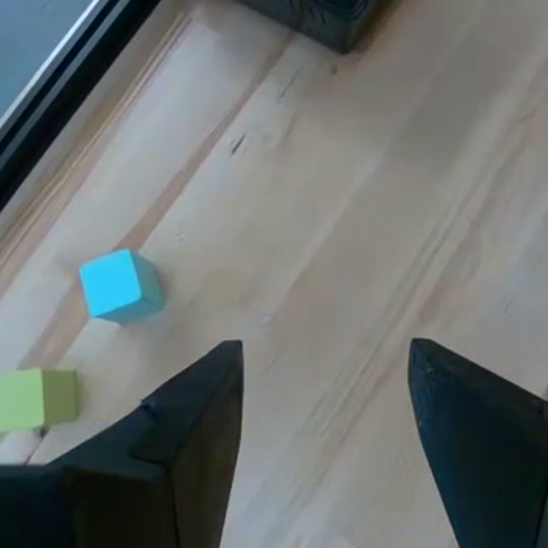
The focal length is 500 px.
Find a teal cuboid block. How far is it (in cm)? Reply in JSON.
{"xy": [119, 277], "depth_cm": 25.7}
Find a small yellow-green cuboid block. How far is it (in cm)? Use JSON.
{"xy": [34, 394], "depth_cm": 25.1}
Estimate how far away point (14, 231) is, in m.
0.305
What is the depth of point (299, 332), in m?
0.267
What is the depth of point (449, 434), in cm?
8.5
